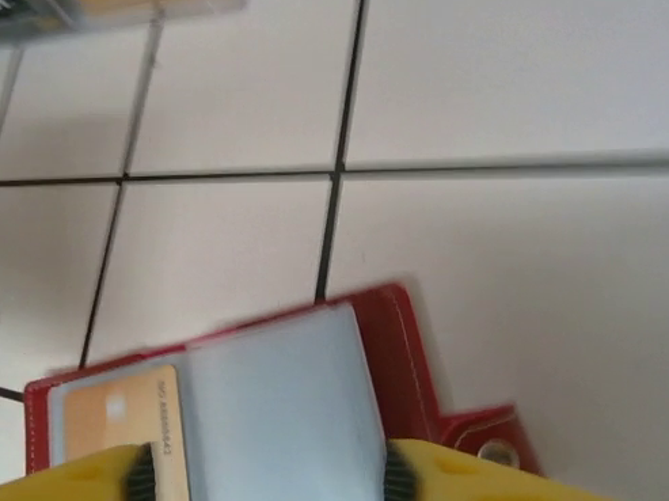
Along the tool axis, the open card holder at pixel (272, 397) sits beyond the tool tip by 0.064 m.
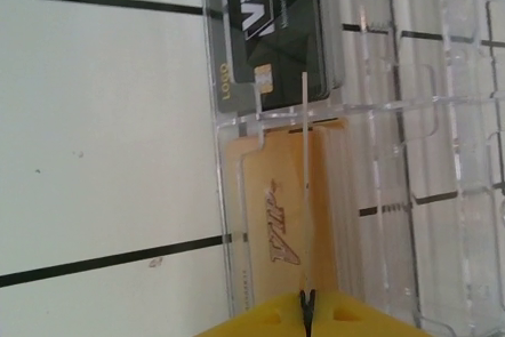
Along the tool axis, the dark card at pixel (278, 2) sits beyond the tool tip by 0.109 m.
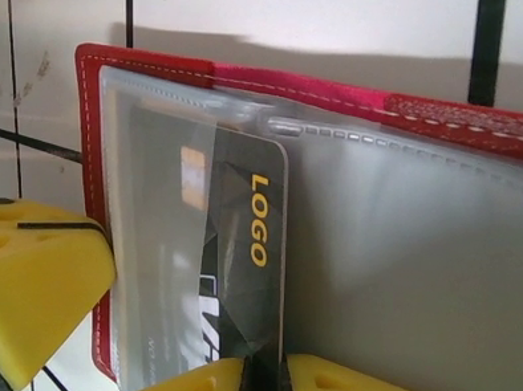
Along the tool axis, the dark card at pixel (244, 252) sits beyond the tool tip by 0.011 m.
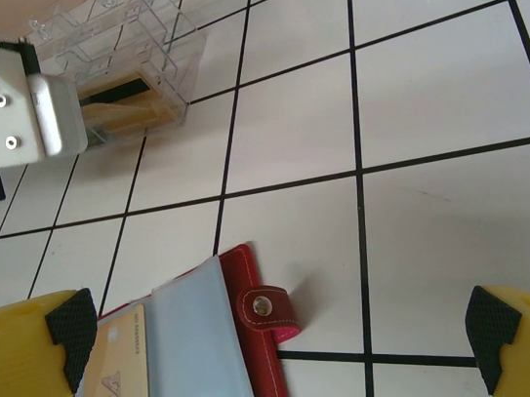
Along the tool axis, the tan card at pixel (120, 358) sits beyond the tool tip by 0.093 m.
